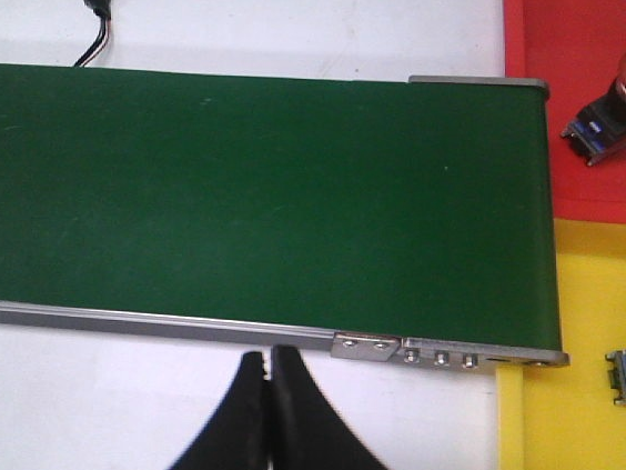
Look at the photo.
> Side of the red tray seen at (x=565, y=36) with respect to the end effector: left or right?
right
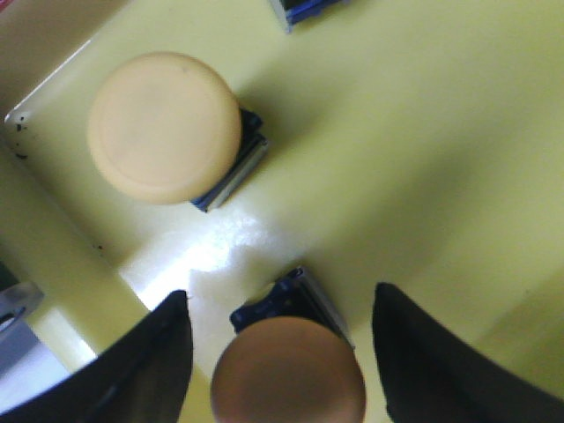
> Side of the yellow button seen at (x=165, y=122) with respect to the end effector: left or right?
left
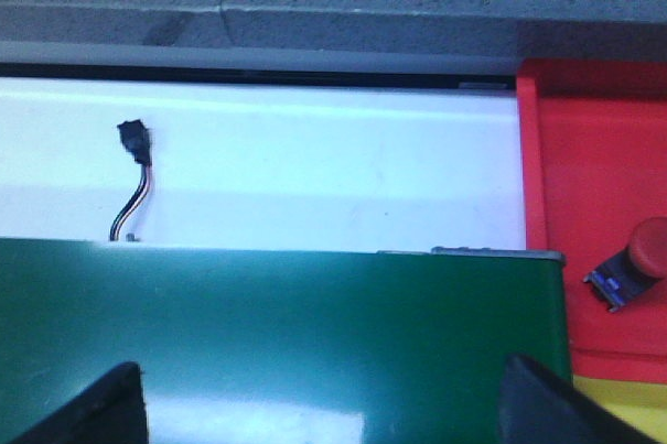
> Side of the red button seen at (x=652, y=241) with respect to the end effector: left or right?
right
